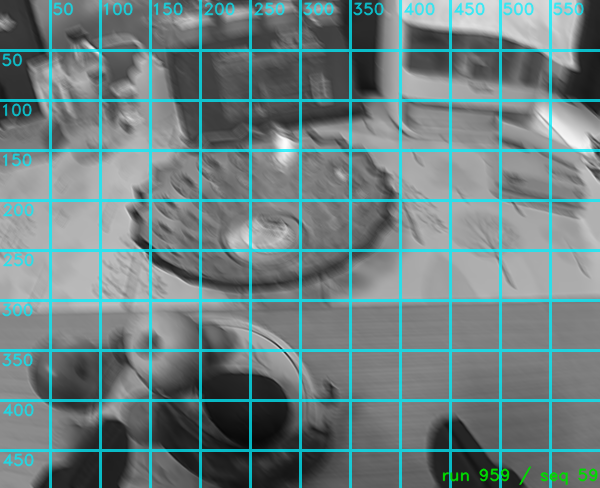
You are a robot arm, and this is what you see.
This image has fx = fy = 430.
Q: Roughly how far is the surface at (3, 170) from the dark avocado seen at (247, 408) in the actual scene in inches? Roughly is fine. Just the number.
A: 28
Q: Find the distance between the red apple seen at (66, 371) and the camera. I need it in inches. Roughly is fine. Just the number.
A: 12
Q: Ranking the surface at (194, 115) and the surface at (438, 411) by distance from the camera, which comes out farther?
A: surface at (194, 115)
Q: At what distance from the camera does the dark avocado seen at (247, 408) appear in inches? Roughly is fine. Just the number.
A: 12
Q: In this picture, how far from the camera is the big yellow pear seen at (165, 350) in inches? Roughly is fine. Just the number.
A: 13
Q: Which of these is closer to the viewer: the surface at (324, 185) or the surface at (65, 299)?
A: surface at (65, 299)
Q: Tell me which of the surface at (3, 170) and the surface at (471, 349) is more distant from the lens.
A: surface at (3, 170)
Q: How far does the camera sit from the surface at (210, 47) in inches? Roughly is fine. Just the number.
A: 23
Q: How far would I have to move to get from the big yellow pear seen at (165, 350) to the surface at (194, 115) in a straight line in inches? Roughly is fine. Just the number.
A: 16
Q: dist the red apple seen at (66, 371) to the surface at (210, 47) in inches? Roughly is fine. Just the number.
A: 19
